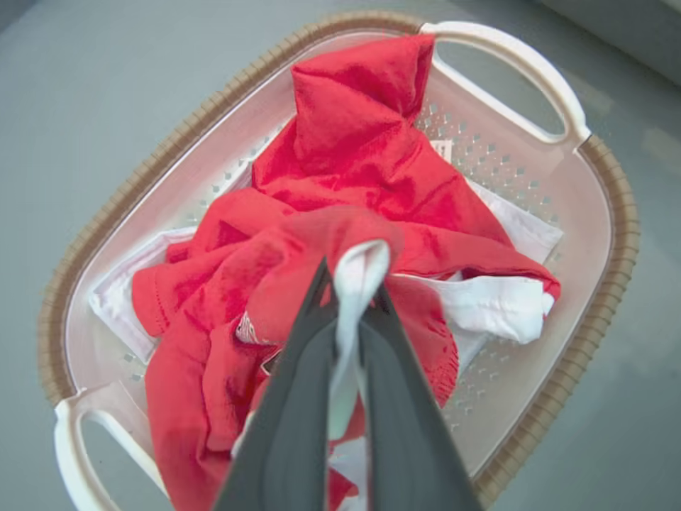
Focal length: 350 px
Relative to the camera, pixel (174, 75) sits at a depth of 14.6 in.
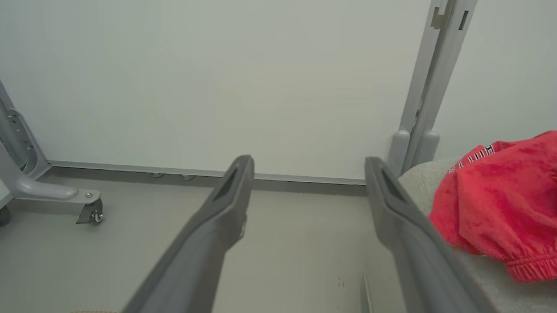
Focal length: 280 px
Relative to the camera, pixel (547, 57) sits at a depth of 19.6 in.
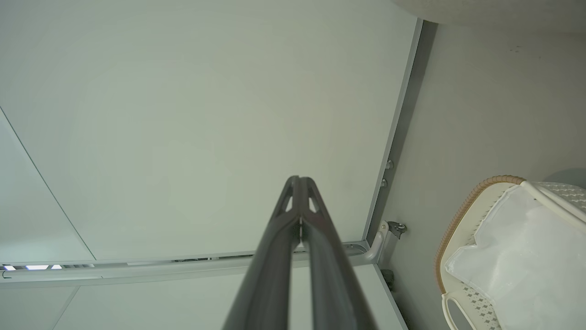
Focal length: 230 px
Relative to the camera, pixel (284, 82) sits at a depth of 25.6 in.
